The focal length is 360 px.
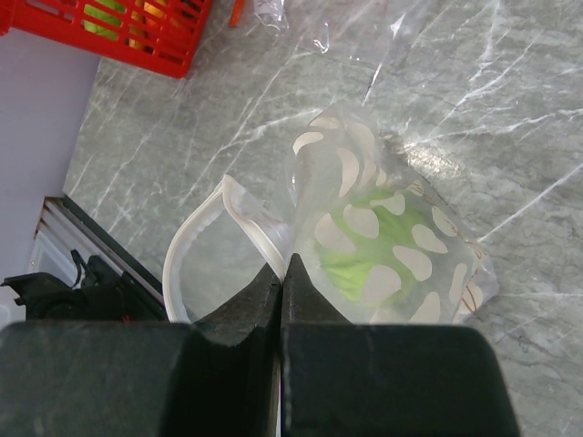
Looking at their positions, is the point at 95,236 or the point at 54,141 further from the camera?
the point at 54,141

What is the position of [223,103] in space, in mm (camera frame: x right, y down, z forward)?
(-99, -150, 474)

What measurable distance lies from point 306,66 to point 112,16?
0.722 ft

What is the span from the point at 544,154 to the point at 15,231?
33.41 inches

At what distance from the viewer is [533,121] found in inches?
11.75

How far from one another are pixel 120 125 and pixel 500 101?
1.801 ft

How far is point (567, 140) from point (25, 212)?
0.842 m

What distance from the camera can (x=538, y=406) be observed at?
291mm

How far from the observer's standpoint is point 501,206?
1.013 ft

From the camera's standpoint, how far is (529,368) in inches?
11.58

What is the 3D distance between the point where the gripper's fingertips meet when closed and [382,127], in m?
0.257

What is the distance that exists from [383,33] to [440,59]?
0.068 m

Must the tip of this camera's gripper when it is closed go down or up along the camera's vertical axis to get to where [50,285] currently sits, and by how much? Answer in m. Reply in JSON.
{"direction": "down", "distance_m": 0.073}

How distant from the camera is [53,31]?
13.63 inches

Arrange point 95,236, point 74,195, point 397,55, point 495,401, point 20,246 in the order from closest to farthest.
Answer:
1. point 495,401
2. point 397,55
3. point 95,236
4. point 74,195
5. point 20,246

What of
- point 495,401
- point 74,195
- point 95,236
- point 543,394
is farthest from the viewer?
point 74,195

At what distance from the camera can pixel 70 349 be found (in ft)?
0.107

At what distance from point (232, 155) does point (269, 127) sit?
0.210 ft

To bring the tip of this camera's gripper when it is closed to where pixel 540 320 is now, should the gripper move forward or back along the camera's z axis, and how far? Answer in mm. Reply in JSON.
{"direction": "forward", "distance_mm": 142}

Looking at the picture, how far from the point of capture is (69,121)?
2.167 ft

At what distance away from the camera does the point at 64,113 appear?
65.0 centimetres

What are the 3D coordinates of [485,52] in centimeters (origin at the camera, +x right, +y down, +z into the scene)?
(16.8, -14.7, 31.8)

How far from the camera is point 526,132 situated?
301mm

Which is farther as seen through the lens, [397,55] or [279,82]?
[279,82]

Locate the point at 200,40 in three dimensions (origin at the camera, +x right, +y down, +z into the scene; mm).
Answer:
(-136, -247, 498)

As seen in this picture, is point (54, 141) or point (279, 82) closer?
point (279, 82)

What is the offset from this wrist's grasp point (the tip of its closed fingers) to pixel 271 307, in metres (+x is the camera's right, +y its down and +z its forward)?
(-0.001, 0.004, -0.060)
